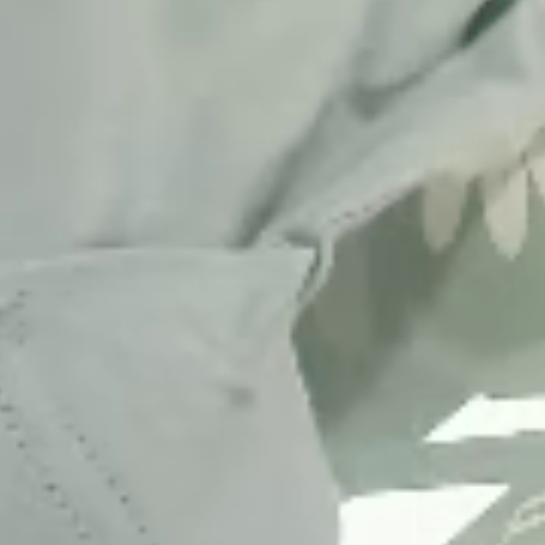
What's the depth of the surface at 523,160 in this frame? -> The surface at 523,160 sits about 35.4 cm away.
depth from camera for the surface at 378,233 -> About 32.9 cm from the camera.
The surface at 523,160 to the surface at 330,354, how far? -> ~7.1 cm
